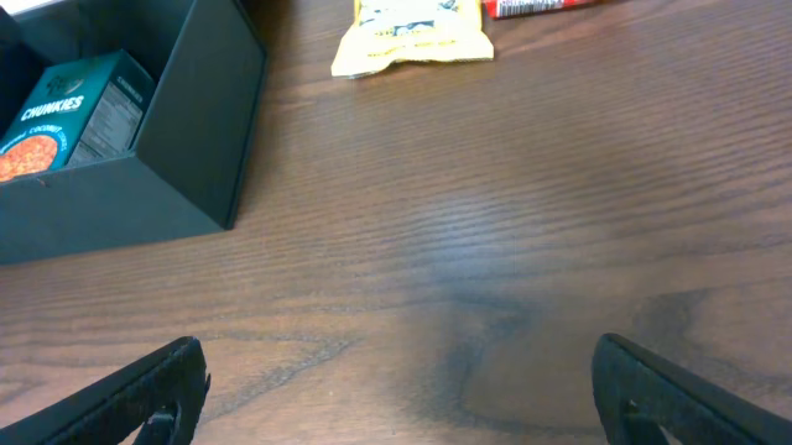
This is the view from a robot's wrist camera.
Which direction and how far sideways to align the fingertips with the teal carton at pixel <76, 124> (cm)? Left: 22.8 centimeters.
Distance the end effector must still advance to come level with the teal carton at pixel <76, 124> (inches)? 8.4 inches.
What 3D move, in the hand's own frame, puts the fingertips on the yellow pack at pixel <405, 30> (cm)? Right: 0.7 centimeters, up: 7.6 centimeters, forward: 23.4 centimeters.
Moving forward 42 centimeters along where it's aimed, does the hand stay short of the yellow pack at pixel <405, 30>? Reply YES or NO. NO.
